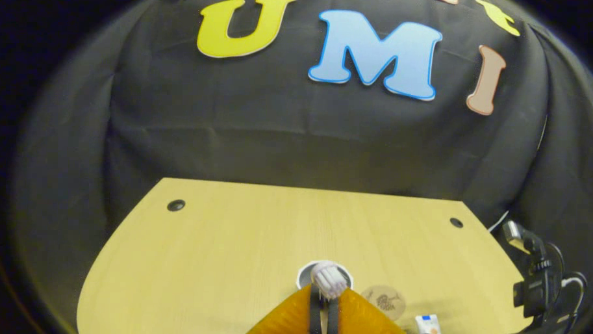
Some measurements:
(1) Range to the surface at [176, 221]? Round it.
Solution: Approx. 19 in.
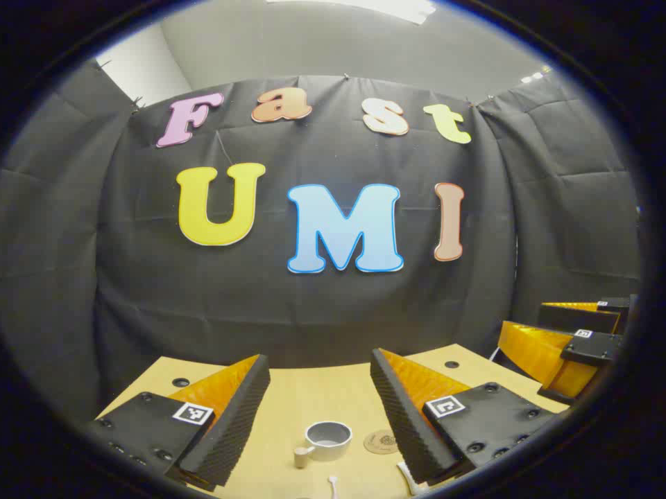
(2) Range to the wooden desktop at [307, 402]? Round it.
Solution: Approx. 19 in.
